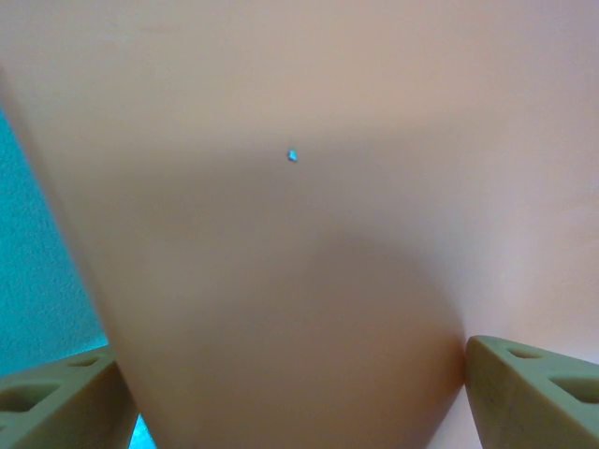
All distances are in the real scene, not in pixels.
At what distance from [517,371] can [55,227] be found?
4.58 inches

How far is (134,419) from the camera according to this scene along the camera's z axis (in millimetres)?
90

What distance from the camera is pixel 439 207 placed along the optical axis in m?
0.089

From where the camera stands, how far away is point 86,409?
0.071m

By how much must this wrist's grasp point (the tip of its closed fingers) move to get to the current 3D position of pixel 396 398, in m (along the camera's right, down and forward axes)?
(0.024, 0.010, -0.004)

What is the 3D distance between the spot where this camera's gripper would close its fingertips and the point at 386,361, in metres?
0.022

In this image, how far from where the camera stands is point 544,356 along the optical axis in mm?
77

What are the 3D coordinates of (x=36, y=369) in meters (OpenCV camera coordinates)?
(-0.055, 0.031, 0.077)

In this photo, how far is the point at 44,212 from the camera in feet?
0.320

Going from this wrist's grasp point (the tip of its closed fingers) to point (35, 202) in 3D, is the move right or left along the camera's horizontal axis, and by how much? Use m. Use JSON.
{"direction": "left", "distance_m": 0.070}

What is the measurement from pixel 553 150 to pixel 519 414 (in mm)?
75

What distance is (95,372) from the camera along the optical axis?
75 millimetres

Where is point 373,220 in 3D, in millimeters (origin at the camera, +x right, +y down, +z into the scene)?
(18, 0, 84)

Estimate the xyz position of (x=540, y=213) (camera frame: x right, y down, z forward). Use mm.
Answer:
(71, -2, 105)

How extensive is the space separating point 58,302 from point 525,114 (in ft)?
0.460

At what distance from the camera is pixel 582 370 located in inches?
2.80

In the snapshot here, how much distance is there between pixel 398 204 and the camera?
8.5 centimetres

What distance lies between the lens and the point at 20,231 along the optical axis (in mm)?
95

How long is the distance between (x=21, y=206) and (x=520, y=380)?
0.123 m

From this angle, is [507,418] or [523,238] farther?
[523,238]

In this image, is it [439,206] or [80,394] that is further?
[439,206]

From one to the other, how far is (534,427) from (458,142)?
6.3 cm

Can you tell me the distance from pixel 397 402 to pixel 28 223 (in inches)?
4.20
